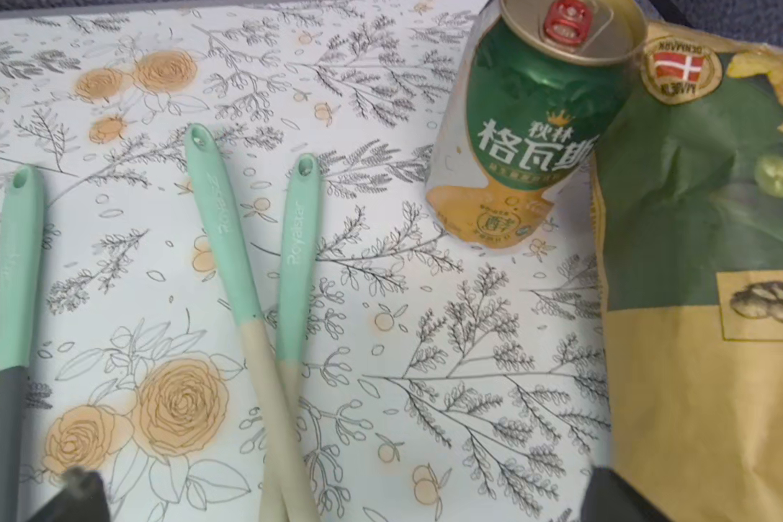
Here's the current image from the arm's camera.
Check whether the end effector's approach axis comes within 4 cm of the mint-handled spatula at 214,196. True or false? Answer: False
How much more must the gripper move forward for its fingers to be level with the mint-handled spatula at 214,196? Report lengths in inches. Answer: Something like 6.0 in.
